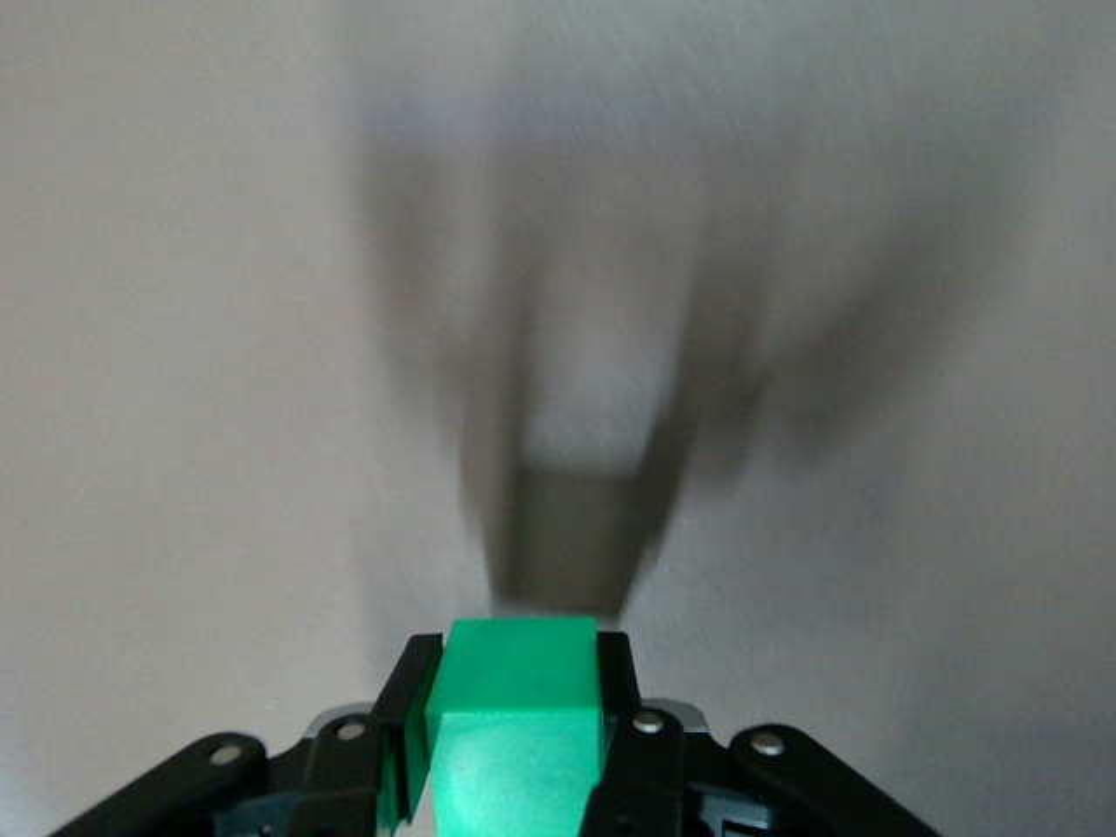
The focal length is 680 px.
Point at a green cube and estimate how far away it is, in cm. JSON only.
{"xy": [513, 710], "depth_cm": 12.5}
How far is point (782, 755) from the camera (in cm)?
10.4
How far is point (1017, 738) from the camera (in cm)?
18.6
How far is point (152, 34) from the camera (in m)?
0.139
